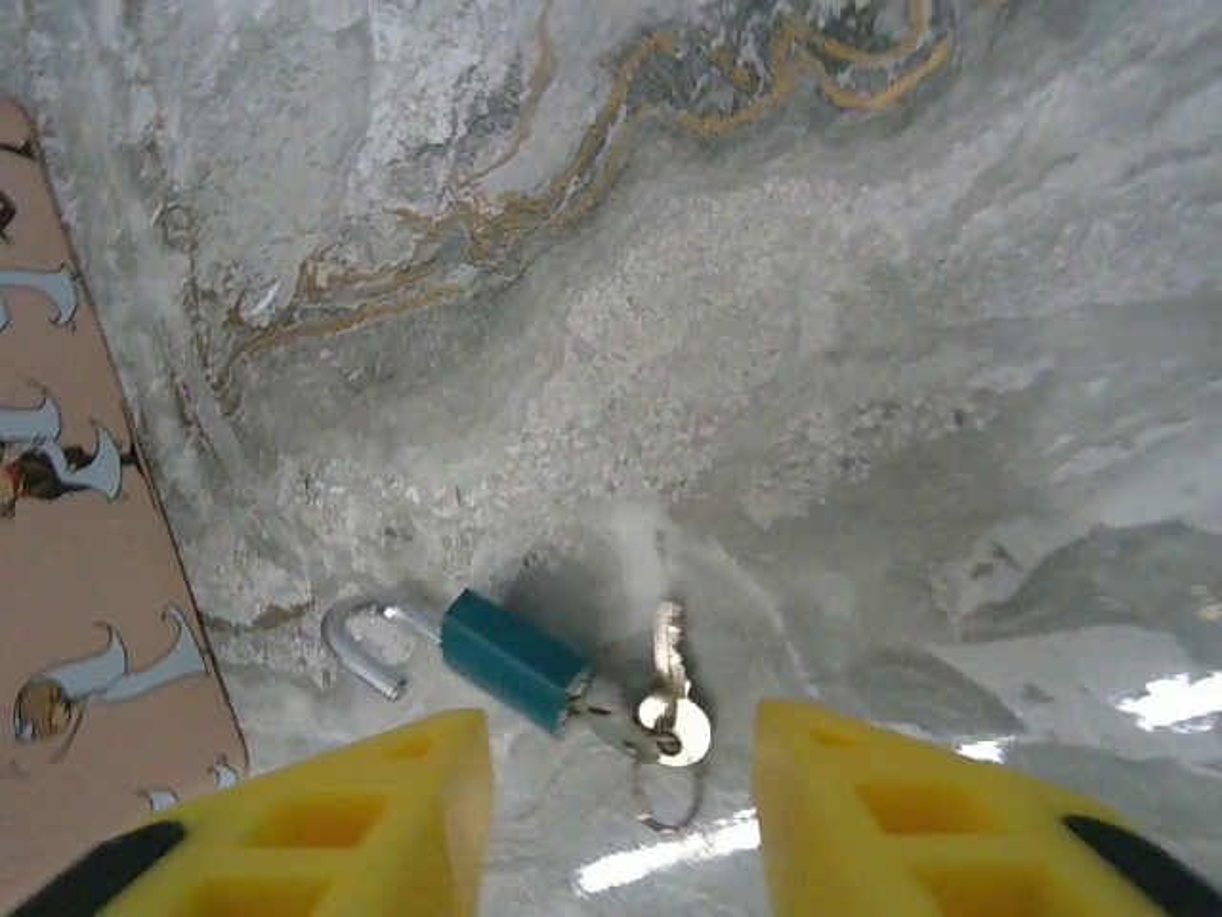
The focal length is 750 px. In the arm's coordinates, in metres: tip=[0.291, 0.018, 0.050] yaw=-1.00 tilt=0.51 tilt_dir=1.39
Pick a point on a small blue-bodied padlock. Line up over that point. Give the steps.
Small blue-bodied padlock: at (499, 650)
Where the gripper would land: (703, 642)
Gap right in the picture ≈ -0.033 m
Gap up in the picture ≈ -0.001 m
Picture right, in the arm's axes = (cos(yaw), sin(yaw)) = (cos(-1.00), sin(-1.00)) = (0.540, -0.841)
Picture up, in the arm's axes = (-sin(yaw), cos(yaw)) = (0.841, 0.540)
Move = gap right × picture right + gap up × picture up = -0.033 × (0.540, -0.841) + (-0.001) × (0.841, 0.540) = (-0.019, 0.027) m
New position = tip + move = (0.291, 0.018) + (-0.019, 0.027) = (0.272, 0.045) m
Length of the move = √((-0.019)² + 0.027²) = 0.033 m
Already lined up (within 0.02 m)? 0.033 ≥ 0.02, so no
